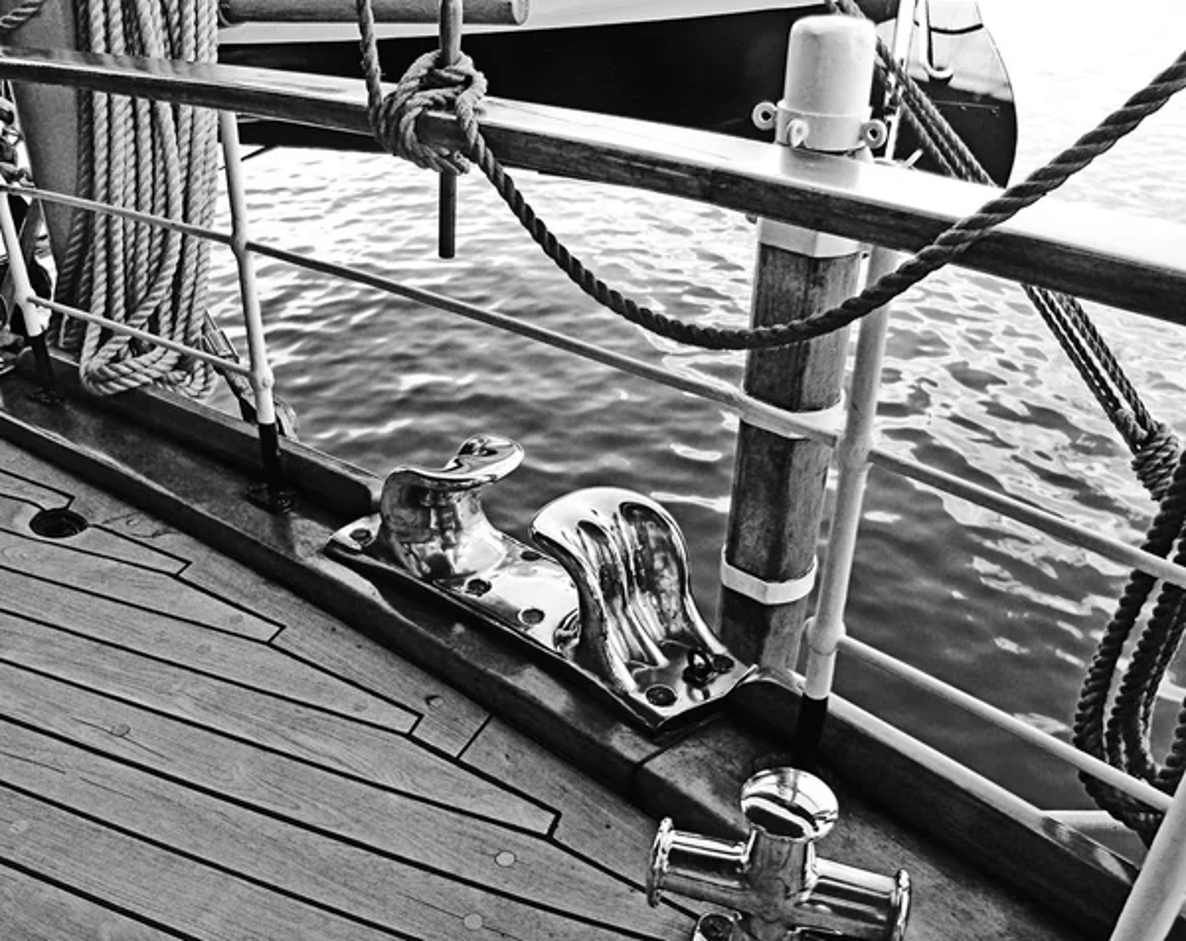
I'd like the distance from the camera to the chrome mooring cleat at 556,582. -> 186.8 centimetres.
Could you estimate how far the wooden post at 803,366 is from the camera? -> 176.2 centimetres.
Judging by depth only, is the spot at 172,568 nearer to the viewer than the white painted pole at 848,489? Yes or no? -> No.
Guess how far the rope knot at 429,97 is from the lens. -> 150.2 centimetres.
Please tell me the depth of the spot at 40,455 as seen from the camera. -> 222.2 centimetres.
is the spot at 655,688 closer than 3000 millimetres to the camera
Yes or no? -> Yes.
